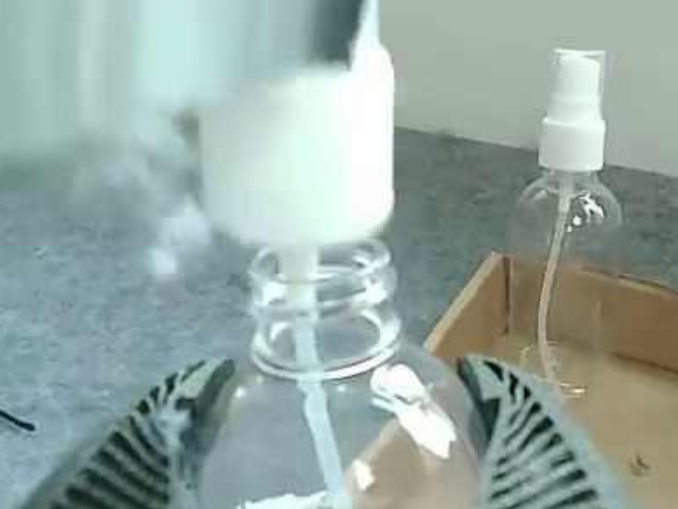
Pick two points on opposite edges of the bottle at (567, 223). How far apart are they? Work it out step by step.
Actual size ≈ 3.9 cm
Edges: (513, 219), (619, 227)
Size in pixels = sqrt((619 - 513)^2 + (227 - 219)^2) = 106 px
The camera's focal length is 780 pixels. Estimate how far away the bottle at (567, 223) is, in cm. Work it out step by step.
Distance = focal length * actual size / size in pixels = 780 * 3.9 / 106 = 28.7 cm
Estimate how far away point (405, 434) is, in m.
0.104
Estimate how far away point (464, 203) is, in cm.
46.6
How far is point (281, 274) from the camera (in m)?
0.099
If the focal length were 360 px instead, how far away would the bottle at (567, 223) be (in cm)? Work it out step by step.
Distance = focal length * actual size / size in pixels = 360 * 3.9 / 106 = 13.2 cm
